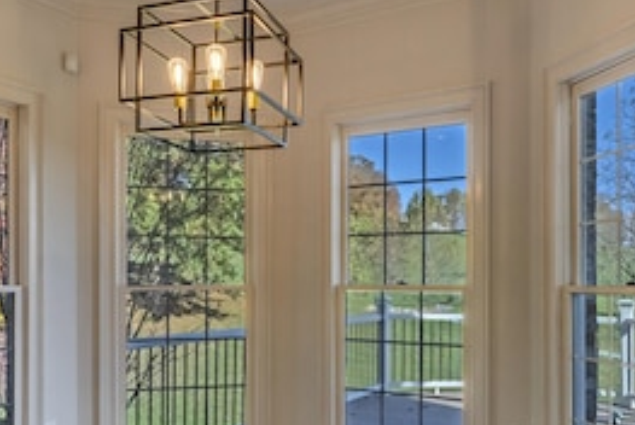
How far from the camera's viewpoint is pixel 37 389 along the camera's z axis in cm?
338

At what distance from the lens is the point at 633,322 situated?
282cm

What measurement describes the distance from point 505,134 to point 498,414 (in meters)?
1.48

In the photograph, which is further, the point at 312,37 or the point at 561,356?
the point at 312,37

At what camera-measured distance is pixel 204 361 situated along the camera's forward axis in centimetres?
393

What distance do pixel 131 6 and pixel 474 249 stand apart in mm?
2458

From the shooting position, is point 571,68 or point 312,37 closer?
point 571,68

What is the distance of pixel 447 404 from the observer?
360cm

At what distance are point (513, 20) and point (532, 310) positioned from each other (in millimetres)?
1514

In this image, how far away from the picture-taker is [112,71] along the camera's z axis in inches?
152

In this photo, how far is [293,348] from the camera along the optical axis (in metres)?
3.93

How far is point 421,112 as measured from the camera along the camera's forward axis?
12.4 ft

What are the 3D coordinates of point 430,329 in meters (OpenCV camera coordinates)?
(0.64, 0.68, 3.68)

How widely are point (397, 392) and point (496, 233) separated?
1.08 m

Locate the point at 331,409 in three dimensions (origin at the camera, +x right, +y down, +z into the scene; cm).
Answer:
(8, 120, 382)

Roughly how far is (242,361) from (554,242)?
6.36 ft

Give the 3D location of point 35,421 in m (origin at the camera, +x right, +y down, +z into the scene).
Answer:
(-1.54, 1.14, 3.35)

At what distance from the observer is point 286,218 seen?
403 centimetres

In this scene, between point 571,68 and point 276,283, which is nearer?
point 571,68

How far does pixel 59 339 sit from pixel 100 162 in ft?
3.43

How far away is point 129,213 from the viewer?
3.88 meters
